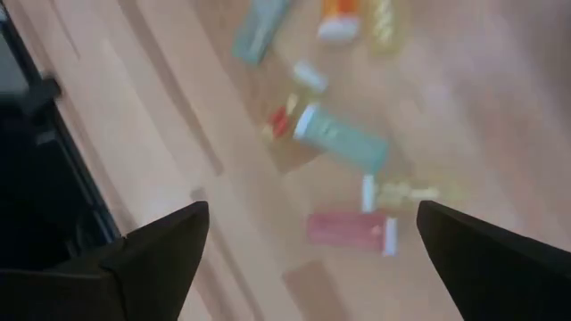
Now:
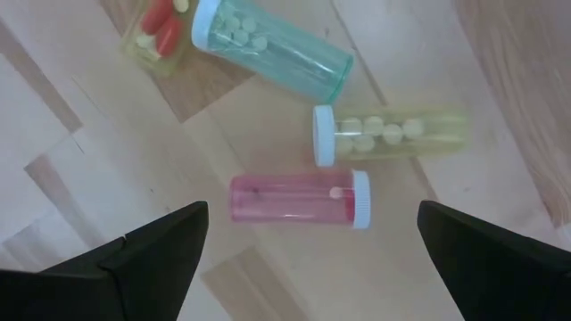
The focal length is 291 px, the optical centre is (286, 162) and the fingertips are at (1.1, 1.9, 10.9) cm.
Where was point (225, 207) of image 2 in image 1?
[303, 232]
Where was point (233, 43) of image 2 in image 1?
[317, 133]
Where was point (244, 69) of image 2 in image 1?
[321, 145]
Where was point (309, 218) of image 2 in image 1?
[356, 244]
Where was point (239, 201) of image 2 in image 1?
[312, 228]
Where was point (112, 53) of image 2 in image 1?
[249, 132]
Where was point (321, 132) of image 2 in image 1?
[366, 191]
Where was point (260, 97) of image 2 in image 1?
[330, 163]
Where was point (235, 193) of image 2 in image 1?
[310, 222]
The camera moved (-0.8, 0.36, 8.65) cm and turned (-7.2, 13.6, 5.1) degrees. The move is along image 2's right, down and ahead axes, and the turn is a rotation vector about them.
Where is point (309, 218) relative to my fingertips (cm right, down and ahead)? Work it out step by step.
In image 1: (356, 244)
Lens distortion: small
Corrected for the turn = (356, 244) rotated by (7.2, -13.6, -5.1) degrees = (290, 201)
Parallax in x = 290 - 309 = -19 px
Pixels from centre = 290 - 286 = 4 px
Depth = (focal length * move right - pixels from centre * move ahead) / parallax = (291 * (-0.8) - 4 * 8.65) / (-19) = (-232.8 - 34.6) / (-19) = -267.4 / (-19) = 14.1 cm
Right of the camera = (x - centre x) * depth / focal length = (309 - 286) * 14.1 / 291 = 1.1 cm
Down from the camera = (y - centre y) * depth / focal length = (218 - 162) * 14.1 / 291 = 2.7 cm
From the fingertips = (right, down, depth) - fingertips = (1.1, 2.7, 14.1) - (1.1, 1.9, 10.9) = (0.0, 0.8, 3.2) cm
If I closed now, would that point be between the fingertips? no
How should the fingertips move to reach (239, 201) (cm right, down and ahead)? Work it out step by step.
In image 1: (312, 228)
Lens distortion: small
Corrected for the turn = (312, 228) rotated by (7.2, -13.6, -5.1) degrees = (247, 191)
Parallax in y = 191 - 201 = -10 px
Pixels from centre = 191 - 162 = 29 px
Depth = (focal length * move down - pixels from centre * move ahead) / parallax = (291 * 0.36 - 29 * 8.65) / (-10) = (104.76 - 250.85) / (-10) = -146.09 / (-10) = 14.6 cm
Right of the camera = (x - centre x) * depth / focal length = (239 - 286) * 14.6 / 291 = -2.4 cm
Down from the camera = (y - centre y) * depth / focal length = (201 - 162) * 14.6 / 291 = 2.0 cm
From the fingertips = (right, down, depth) - fingertips = (-2.4, 2.0, 14.6) - (1.1, 1.9, 10.9) = (-3.5, 0.1, 3.7) cm
If I closed now, would that point be between the fingertips? no
